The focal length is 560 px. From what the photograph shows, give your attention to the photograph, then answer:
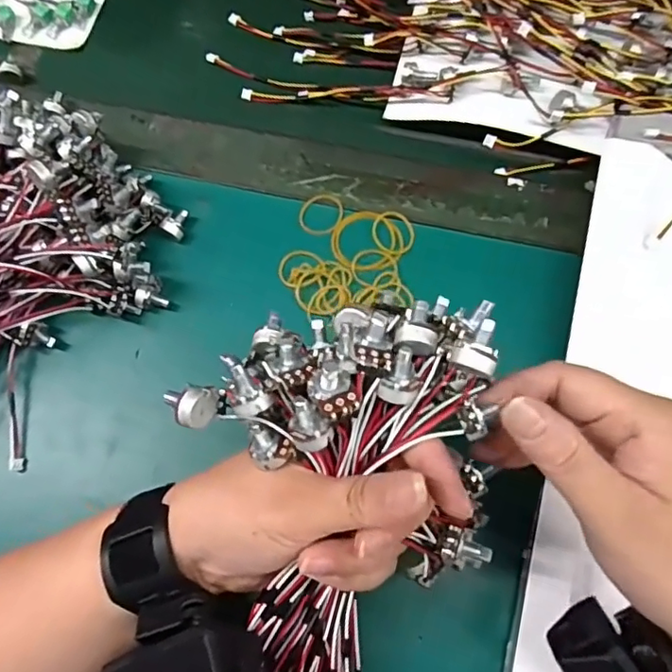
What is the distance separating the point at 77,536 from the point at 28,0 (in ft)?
1.372

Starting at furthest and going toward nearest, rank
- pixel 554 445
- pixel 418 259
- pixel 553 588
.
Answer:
pixel 418 259, pixel 553 588, pixel 554 445

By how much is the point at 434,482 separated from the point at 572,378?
7.3 cm

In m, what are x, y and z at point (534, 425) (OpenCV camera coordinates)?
(0.073, 0.033, 0.204)

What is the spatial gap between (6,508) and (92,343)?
0.109 m

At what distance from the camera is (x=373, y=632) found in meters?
0.308

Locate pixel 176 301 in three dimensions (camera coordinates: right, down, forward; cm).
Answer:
(-10.6, -2.3, 37.0)

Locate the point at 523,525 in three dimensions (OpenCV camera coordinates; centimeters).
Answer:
(10.5, 10.6, 31.3)

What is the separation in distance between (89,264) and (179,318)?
0.217 feet

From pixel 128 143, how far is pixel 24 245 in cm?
11.8

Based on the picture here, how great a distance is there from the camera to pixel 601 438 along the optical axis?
0.227m

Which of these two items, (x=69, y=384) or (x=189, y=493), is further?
(x=69, y=384)

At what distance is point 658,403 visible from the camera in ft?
0.705

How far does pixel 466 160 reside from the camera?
0.397 metres

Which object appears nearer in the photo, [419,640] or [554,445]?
[554,445]

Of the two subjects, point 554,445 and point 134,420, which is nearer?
point 554,445

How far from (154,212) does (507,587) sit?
0.312 meters

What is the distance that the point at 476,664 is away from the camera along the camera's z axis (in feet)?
0.987

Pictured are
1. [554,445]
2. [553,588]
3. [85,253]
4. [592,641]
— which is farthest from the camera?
[85,253]

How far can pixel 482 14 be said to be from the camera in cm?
39.1

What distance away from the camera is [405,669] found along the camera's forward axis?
0.301m

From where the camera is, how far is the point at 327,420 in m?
0.209

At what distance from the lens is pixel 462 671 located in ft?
0.984
